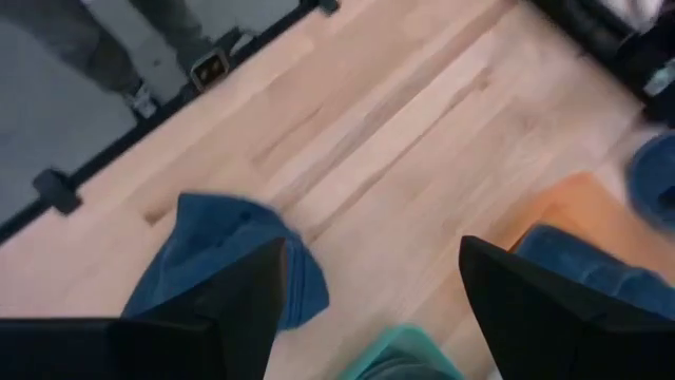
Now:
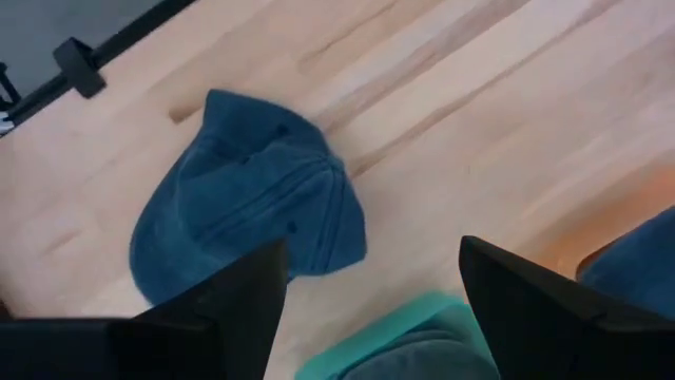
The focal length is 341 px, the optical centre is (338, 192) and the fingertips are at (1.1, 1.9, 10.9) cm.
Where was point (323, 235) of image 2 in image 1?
[294, 290]
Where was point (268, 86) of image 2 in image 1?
[227, 183]
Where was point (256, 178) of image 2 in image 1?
[232, 256]
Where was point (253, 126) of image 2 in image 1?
[221, 216]
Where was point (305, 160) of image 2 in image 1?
[269, 236]
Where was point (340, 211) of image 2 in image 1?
[303, 271]
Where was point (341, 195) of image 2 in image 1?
[302, 259]
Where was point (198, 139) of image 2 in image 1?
[175, 234]
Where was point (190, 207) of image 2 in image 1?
[175, 290]
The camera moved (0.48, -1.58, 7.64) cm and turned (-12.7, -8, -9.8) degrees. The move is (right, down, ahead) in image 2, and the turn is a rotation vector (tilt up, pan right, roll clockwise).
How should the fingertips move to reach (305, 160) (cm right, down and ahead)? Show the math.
Match in image 1: (269, 236)
Lens distortion: small
With the camera's turn undone = (269, 236) rotated by (12.7, 8, 9.8) degrees = (318, 152)
Shift in x = 318 - 305 = 13 px
Pixels from centre = 318 - 338 = -20 px
Depth = (focal length × move right - pixels from centre × move ahead) / shift = (341 × 0.48 - (-20) × 7.64) / 13 = (163.68 - (-152.8)) / 13 = 316.48 / 13 = 24.3 cm
Right of the camera = (x - centre x) × depth / focal length = (305 - 338) × 24.3 / 341 = -2.4 cm
Down from the camera = (y - centre y) × depth / focal length = (160 - 192) × 24.3 / 341 = -2.3 cm
From the fingertips = (right, down, depth) - fingertips = (-2.4, -2.3, 24.3) - (1.1, 1.9, 10.9) = (-3.5, -4.2, 13.4) cm
If I closed now, would that point be between the fingertips? no
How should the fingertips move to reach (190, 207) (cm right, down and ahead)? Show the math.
Match in image 1: (175, 290)
Lens distortion: small
With the camera's turn undone = (175, 290) rotated by (12.7, 8, 9.8) degrees = (227, 186)
Shift in x = 227 - 190 = 37 px
Pixels from centre = 227 - 338 = -111 px
Depth = (focal length × move right - pixels from centre × move ahead) / shift = (341 × 0.48 - (-111) × 7.64) / 37 = (163.68 - (-848.04)) / 37 = 1011.72 / 37 = 27.3 cm
Right of the camera ≈ -12.0 cm
Down from the camera ≈ 1.2 cm
From the fingertips = (right, down, depth) - fingertips = (-12.0, 1.2, 27.3) - (1.1, 1.9, 10.9) = (-13.1, -0.7, 16.4) cm
If I closed now, would that point be between the fingertips? no
